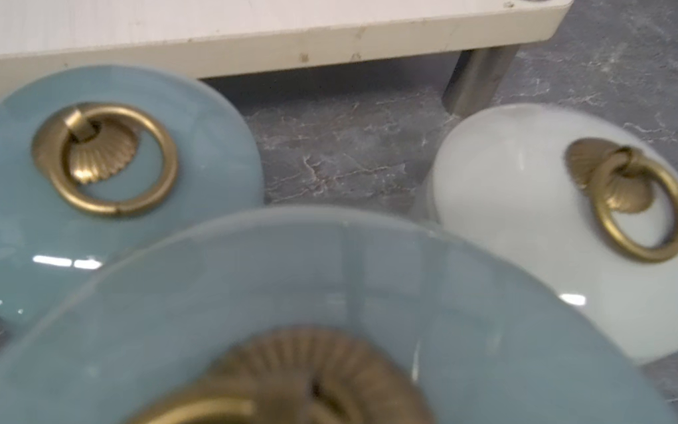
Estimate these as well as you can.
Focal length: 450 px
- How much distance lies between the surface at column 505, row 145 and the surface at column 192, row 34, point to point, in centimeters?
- ~10.9 cm
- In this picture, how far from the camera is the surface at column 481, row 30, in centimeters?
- ~19.9 cm
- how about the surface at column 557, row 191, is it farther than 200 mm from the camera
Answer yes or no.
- no
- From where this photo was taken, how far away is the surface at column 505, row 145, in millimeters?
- ~123 mm
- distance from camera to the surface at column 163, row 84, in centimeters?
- ~11.1 cm
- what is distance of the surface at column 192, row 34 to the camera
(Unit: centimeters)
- ~15.7 cm
